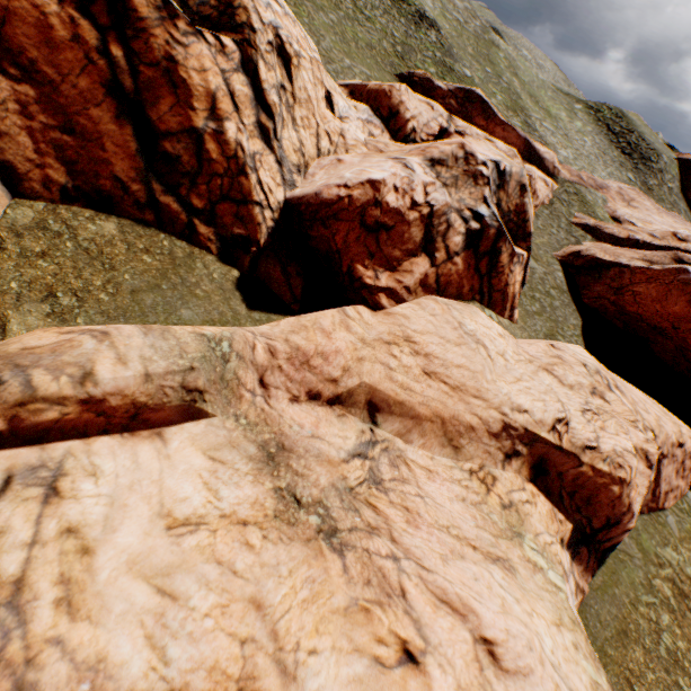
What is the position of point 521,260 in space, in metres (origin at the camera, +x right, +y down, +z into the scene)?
(9.97, -4.77, 20.67)

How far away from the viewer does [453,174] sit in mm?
18004

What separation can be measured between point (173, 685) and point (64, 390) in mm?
6204

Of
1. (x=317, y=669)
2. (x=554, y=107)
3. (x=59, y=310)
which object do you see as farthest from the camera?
(x=554, y=107)

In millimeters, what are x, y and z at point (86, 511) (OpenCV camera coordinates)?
(-5584, 3574, 7659)

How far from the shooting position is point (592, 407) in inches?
622

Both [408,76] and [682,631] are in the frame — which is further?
[408,76]

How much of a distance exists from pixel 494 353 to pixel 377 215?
7737mm

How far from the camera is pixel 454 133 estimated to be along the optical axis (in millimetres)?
27515

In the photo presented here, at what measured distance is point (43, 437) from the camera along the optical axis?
8.17 metres

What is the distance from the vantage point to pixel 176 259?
1365 centimetres

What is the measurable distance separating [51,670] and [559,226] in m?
38.7

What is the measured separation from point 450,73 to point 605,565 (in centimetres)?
4452

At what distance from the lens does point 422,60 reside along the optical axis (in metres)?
37.3

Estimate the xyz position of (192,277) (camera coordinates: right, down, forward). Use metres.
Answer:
(-5.82, -2.54, 13.60)

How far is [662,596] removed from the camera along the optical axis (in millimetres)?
15730

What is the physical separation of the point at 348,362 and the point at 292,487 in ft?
16.7

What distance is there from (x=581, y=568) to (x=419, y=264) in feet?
44.8

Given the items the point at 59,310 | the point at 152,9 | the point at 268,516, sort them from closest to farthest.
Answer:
1. the point at 268,516
2. the point at 59,310
3. the point at 152,9

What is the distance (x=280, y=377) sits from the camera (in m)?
12.7

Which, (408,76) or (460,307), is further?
(408,76)

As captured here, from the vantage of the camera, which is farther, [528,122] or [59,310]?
[528,122]

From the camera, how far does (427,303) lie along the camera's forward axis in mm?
16376
